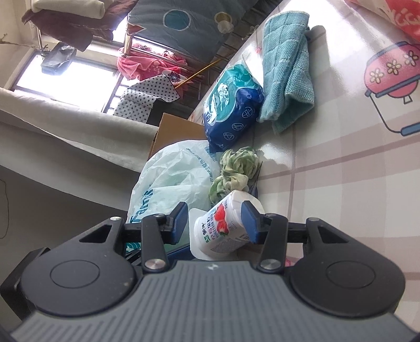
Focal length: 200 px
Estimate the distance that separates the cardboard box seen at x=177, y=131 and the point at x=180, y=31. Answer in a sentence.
Between the cardboard box seen at x=177, y=131 and the point at x=180, y=31, the distance is 4.5 feet.
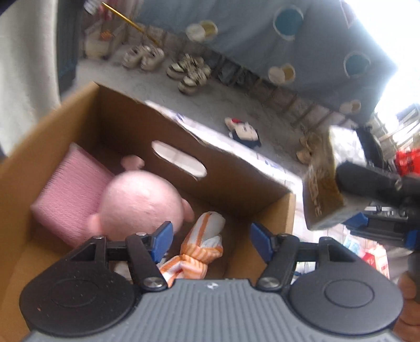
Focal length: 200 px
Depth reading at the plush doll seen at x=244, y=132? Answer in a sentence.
The depth of the plush doll seen at x=244, y=132 is 3.2 feet.
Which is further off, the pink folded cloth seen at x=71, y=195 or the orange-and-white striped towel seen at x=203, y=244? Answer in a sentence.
From the camera's viewpoint, the farther of the pink folded cloth seen at x=71, y=195 and the orange-and-white striped towel seen at x=203, y=244 is the orange-and-white striped towel.
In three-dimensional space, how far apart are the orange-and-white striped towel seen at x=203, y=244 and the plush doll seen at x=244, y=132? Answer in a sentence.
The distance of the orange-and-white striped towel seen at x=203, y=244 from the plush doll seen at x=244, y=132 is about 2.7 feet.
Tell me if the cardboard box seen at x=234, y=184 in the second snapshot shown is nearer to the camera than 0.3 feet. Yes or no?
no
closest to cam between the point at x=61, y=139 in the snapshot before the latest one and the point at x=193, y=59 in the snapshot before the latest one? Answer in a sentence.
Between the point at x=61, y=139 in the snapshot before the latest one and the point at x=193, y=59 in the snapshot before the latest one, the one that comes first in depth is the point at x=61, y=139 in the snapshot before the latest one.
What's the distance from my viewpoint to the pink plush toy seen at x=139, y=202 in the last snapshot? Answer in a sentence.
The depth of the pink plush toy seen at x=139, y=202 in the last snapshot is 0.6 feet.
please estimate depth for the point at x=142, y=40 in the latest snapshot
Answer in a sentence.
The point at x=142, y=40 in the latest snapshot has a depth from the camera of 3.7 feet.
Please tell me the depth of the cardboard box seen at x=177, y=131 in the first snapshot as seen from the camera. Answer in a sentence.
From where the picture was taken, the cardboard box seen at x=177, y=131 in the first snapshot is about 1.4 feet away.
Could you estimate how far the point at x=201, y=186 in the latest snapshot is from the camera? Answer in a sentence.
Along the camera's viewing axis, the point at x=201, y=186 in the latest snapshot is 0.9 feet out.
